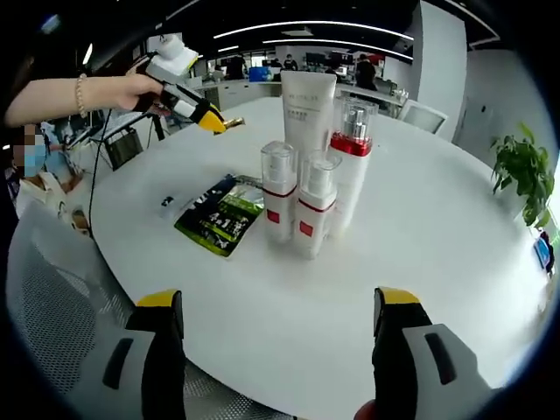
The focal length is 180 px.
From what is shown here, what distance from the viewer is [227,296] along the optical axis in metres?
0.181

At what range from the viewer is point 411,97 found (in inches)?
70.39

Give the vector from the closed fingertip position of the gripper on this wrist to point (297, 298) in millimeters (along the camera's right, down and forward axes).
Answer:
(10, 37, 50)

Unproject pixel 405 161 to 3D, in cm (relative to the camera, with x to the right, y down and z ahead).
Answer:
(34.9, -13.5, 40.5)

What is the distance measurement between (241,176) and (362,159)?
0.780ft

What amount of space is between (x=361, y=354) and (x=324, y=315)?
0.061 metres

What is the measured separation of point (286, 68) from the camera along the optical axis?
4.169m

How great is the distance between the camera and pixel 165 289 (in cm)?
18.0

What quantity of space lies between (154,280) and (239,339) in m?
0.132

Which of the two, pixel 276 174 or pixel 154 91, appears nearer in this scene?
pixel 276 174

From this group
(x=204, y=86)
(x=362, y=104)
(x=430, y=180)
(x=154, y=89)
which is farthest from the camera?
(x=204, y=86)

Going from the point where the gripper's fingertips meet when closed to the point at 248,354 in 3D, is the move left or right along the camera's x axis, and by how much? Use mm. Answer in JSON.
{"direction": "left", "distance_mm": 39}

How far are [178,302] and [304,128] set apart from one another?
0.182 metres

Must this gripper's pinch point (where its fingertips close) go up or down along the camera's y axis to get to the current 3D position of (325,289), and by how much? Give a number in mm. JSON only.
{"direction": "down", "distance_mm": 30}

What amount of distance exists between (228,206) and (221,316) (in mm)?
164

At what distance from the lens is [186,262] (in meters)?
0.209

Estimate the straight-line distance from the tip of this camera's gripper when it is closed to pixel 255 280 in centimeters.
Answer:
7.9

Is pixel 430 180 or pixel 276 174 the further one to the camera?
pixel 430 180

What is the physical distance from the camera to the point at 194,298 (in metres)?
0.175

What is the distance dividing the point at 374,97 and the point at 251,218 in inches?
96.24

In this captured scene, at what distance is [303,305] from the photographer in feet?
0.564

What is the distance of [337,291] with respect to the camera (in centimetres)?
18.1

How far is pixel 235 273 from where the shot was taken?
202 mm

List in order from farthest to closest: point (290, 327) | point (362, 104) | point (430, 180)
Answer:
point (430, 180), point (290, 327), point (362, 104)

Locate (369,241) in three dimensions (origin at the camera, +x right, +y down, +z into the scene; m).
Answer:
(0.125, 0.042, 0.227)

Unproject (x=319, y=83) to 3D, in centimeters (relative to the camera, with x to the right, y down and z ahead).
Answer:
(3.9, -11.7, 13.9)

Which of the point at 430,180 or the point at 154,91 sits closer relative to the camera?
the point at 154,91
